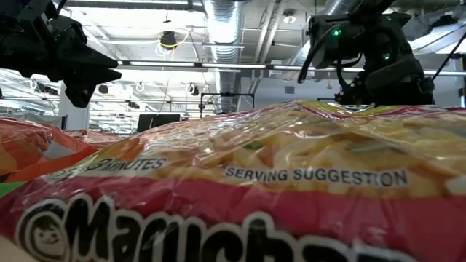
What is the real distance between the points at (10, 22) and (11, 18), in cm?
1.2
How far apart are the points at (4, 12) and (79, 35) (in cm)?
9.7
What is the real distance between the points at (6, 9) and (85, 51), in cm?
12.8
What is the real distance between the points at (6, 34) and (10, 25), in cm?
2.6
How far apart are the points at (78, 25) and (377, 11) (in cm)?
49.0
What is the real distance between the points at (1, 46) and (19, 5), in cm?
7.5
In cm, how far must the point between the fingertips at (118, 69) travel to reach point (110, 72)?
1.9
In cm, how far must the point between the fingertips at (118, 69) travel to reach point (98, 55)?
3.4
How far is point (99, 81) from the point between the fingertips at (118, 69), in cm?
4.0
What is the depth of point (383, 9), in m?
0.354
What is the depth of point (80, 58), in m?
0.358
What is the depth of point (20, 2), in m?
0.372
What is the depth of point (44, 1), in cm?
31.2
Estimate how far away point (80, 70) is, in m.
0.401
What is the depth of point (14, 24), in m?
0.378
